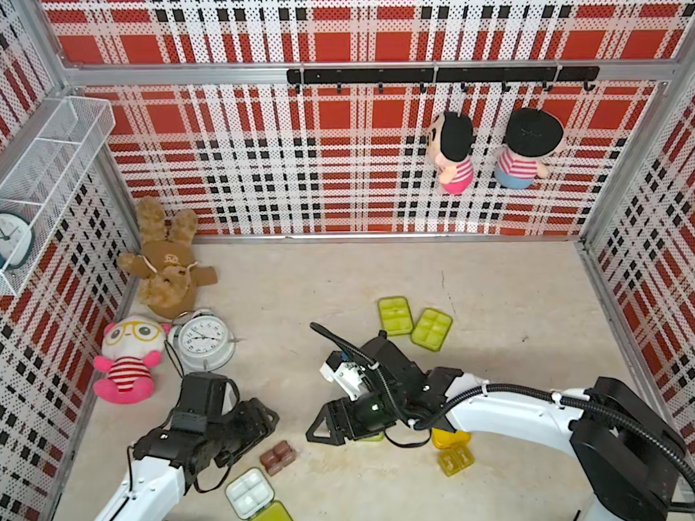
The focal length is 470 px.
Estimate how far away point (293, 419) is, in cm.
91.0
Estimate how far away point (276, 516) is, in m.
0.81
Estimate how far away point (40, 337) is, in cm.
87.1
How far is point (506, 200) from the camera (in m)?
1.22
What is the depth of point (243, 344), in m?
1.05
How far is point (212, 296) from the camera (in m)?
1.13
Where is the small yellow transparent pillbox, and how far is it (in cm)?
(452, 462), 85.1 cm
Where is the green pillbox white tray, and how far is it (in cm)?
(430, 332), 103.3 cm
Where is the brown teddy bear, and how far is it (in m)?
(167, 266), 1.043 m
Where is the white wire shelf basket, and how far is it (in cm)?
(35, 189), 78.9 cm
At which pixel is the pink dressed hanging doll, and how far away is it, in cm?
(451, 139), 99.0 cm
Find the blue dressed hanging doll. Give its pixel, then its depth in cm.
(531, 134), 93.9 cm
